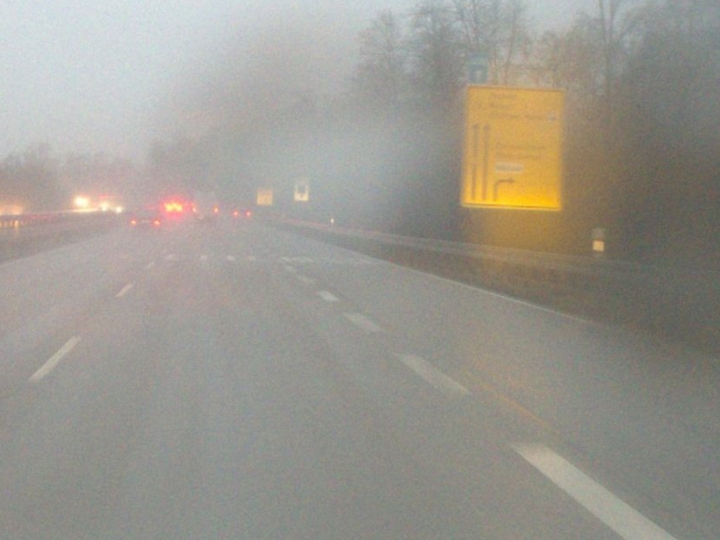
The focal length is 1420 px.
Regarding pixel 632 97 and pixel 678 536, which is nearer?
pixel 678 536

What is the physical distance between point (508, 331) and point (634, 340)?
3.65 meters

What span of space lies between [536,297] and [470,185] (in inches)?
148

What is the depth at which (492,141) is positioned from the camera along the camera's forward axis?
141 ft

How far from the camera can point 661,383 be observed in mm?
42492

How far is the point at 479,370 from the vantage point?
141ft

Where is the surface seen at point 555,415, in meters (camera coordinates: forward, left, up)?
(42.96, -5.78, -4.09)

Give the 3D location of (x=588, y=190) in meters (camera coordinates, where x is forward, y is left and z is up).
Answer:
(42.90, -6.78, 2.27)

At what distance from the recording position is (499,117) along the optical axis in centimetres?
4279

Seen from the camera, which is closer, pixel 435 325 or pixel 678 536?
pixel 678 536

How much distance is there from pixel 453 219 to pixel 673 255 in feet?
21.3

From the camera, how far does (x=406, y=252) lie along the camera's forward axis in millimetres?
42908

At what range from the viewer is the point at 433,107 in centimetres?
4281

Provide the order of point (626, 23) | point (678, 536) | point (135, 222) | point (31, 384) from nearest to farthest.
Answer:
1. point (678, 536)
2. point (31, 384)
3. point (626, 23)
4. point (135, 222)

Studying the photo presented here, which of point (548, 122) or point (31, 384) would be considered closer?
point (31, 384)

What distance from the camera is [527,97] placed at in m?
42.8

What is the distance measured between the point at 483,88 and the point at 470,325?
6791mm

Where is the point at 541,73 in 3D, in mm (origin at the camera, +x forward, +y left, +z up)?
(42738, -5394, 5618)

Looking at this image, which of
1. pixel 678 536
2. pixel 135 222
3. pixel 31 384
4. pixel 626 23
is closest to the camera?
pixel 678 536

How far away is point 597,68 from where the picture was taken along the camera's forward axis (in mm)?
42580

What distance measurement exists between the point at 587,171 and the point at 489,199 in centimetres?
302

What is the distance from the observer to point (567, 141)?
42864 millimetres

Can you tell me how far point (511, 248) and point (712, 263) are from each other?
9.62 metres
